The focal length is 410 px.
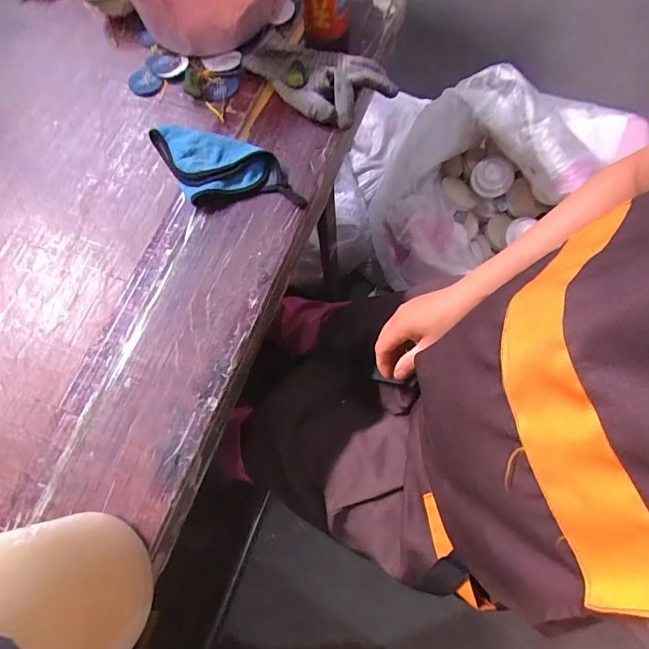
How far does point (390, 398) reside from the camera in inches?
22.63

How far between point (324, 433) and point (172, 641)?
641 mm

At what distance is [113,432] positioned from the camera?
44.0cm

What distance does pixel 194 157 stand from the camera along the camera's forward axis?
0.51 meters

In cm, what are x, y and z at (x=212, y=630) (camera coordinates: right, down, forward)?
(-24.3, 66.3, 88.9)

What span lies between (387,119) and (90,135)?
575 millimetres

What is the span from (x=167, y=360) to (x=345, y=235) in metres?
0.58

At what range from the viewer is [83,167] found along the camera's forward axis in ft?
1.78

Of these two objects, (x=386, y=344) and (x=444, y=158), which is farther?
(x=444, y=158)

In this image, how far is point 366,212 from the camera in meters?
0.93

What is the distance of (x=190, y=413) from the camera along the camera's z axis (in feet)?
1.45

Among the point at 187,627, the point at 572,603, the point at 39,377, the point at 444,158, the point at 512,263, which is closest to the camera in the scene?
the point at 572,603

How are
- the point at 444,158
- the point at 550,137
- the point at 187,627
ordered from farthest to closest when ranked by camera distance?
1. the point at 187,627
2. the point at 444,158
3. the point at 550,137

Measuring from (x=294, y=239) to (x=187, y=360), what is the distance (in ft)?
0.62

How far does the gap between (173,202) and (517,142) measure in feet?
1.84

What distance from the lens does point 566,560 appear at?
0.22 m

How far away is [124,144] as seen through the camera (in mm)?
550

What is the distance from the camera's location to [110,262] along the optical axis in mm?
506

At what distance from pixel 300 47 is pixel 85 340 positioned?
46.5 centimetres

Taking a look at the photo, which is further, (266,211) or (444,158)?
(444,158)

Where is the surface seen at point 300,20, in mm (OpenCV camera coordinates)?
(-32, -406, 547)

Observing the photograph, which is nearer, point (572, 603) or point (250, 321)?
point (572, 603)

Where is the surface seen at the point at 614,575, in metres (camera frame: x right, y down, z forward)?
(0.134, 0.116, 0.190)
